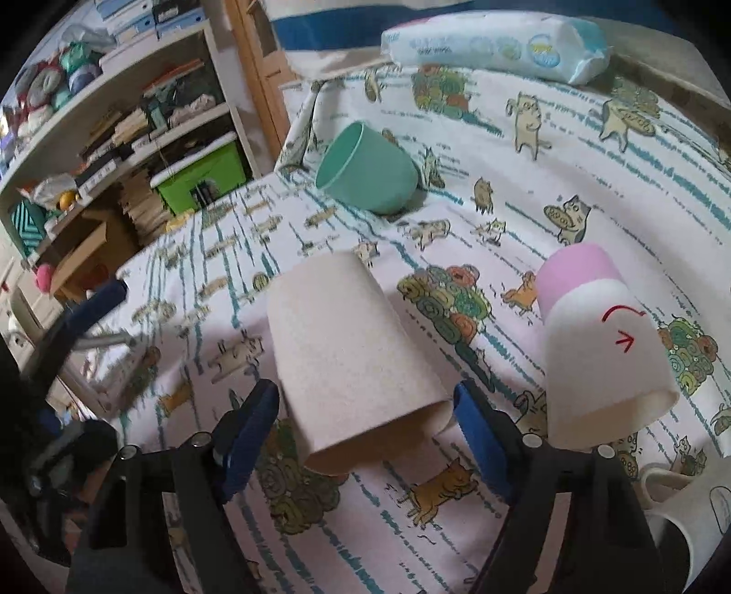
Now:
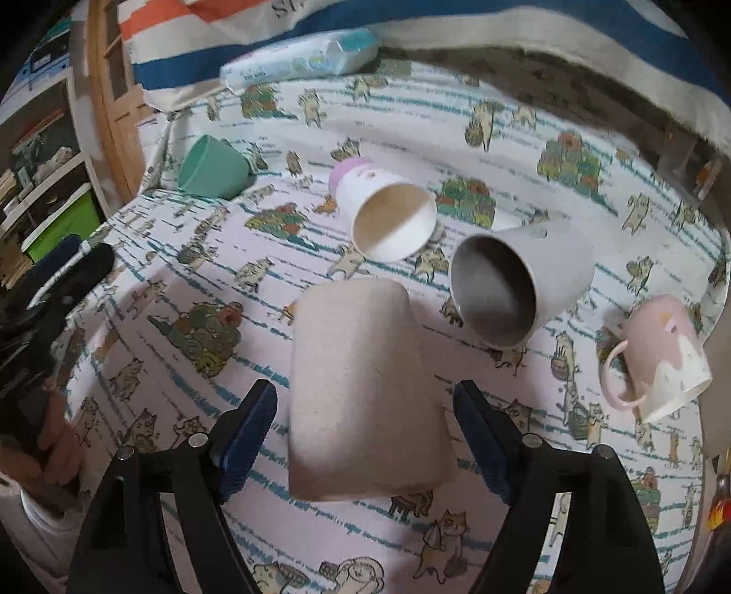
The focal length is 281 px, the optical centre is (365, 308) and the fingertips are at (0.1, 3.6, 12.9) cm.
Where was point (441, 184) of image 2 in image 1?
[671, 320]
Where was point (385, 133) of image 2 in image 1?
[637, 217]
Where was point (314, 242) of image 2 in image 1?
[491, 370]
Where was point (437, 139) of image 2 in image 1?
[702, 265]
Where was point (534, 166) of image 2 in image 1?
out of view
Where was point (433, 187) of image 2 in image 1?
[661, 317]
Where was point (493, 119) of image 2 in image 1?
out of view
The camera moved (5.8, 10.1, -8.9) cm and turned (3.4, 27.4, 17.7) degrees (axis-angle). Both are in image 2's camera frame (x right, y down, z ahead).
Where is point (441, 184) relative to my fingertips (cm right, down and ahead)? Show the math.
Same point in image 1: (671, 320)
Lens distortion: too large to triangulate
Estimated depth ≈ 29.2 cm
Right of the camera ≈ 8.7 cm
Down from the camera ≈ -14.2 cm
Offset = (right, down, depth) − fingertips = (8.7, -14.2, 29.2) − (0.1, 3.6, 12.9) = (8.6, -17.8, 16.3) cm
Between the fingers? no
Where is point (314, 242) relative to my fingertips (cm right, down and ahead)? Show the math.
Same point in image 1: (491, 370)
Lens distortion: small
Corrected for the turn = (491, 370) rotated by (-3.4, -27.4, -17.7) degrees = (365, 363)
Parallax in y = 363 − 242 = 121 px
Pixels from centre = 363 − 308 = 55 px
Depth = (focal length × move down − pixels from centre × move ahead) ÷ parallax = (281 × 10.1 − 55 × (-8.9)) ÷ 121 = (2838.1 − (-489.5)) ÷ 121 = 3327.6 ÷ 121 = 27.5 cm
Right of the camera ≈ -5.2 cm
Down from the camera ≈ -6.6 cm
Offset = (right, down, depth) − fingertips = (-5.2, -6.6, 27.5) − (0.1, 3.6, 12.9) = (-5.3, -10.2, 14.6) cm
Between the fingers? no
